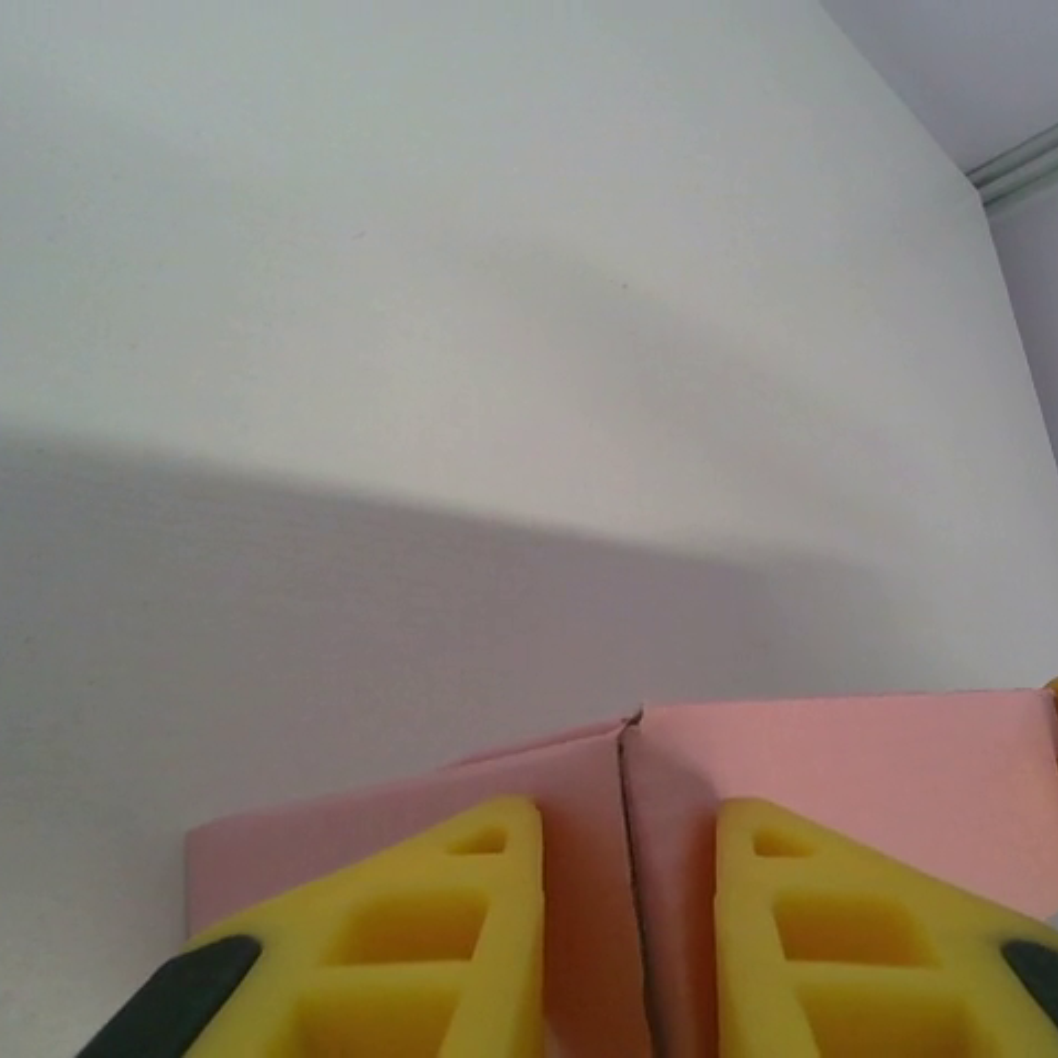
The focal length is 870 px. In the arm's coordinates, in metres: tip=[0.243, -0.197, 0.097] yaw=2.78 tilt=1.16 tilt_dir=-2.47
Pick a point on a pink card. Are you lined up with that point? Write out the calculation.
Pink card: at (858, 772)
Going straight down, the gripper lands at: (253, 877)
Gap right in the picture ≈ 0.034 m
Gap up in the picture ≈ 0.012 m
Picture right, in the arm's axes = (cos(yaw), sin(yaw)) = (cos(2.78), sin(2.78)) = (-0.935, 0.354)
Picture up, in the arm's axes = (-sin(yaw), cos(yaw)) = (-0.354, -0.935)
Move = gap right × picture right + gap up × picture up = 0.034 × (-0.935, 0.354) + 0.012 × (-0.354, -0.935) = (-0.036, 0.001) m
Target = tip + move = (0.243, -0.197) + (-0.036, 0.001) = (0.207, -0.196) m
Distance to move = √((-0.036)² + 0.001²) = 0.036 m
Lined up (within 0.02 m)? 0.036 ≥ 0.02, so no
